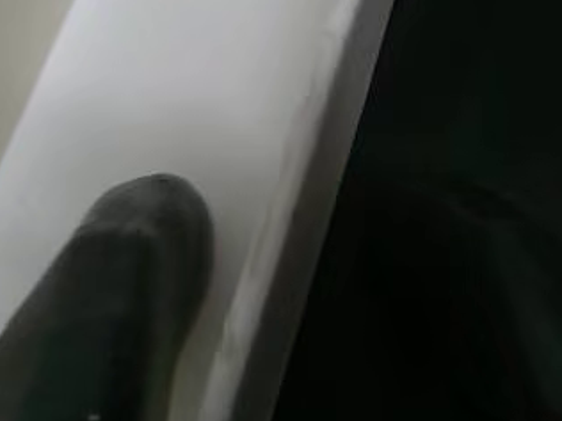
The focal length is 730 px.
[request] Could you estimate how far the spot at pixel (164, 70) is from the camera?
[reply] 13.1 cm.
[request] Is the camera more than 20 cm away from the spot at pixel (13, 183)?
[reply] Nope.
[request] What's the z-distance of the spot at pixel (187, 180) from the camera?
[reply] 11.4 cm.
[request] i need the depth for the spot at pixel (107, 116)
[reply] 13.0 cm.
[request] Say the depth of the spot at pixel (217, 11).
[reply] 13.3 cm.
